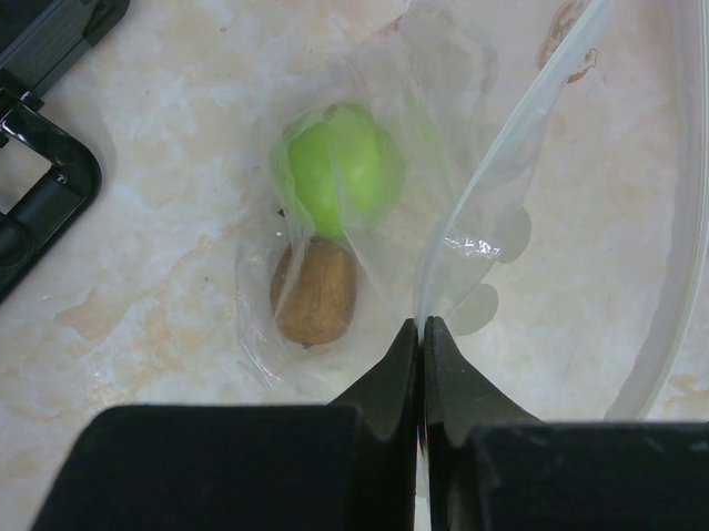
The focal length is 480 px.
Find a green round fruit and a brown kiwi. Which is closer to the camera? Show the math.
Green round fruit: at (336, 135), depth ≈ 26.7 cm
Brown kiwi: at (314, 318), depth ≈ 29.4 cm
Comparison: 26.7 < 29.4
Closer: green round fruit
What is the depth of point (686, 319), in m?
0.40
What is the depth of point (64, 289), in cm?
29.1
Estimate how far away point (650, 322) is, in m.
0.40
